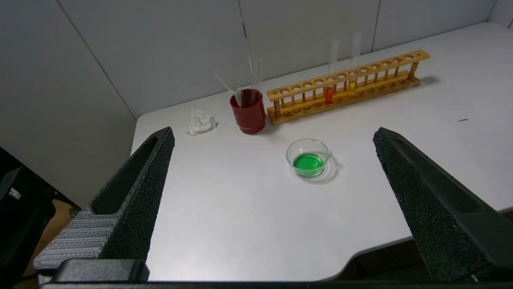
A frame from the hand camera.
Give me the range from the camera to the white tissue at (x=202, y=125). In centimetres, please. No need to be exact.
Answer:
Close to 70 centimetres.
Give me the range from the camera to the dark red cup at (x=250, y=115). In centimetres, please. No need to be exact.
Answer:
Close to 62 centimetres.
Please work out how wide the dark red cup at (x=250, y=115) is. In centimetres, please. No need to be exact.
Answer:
About 7 centimetres.
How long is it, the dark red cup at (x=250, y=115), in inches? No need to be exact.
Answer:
4 inches.
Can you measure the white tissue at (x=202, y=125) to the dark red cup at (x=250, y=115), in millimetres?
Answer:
Roughly 158 millimetres.
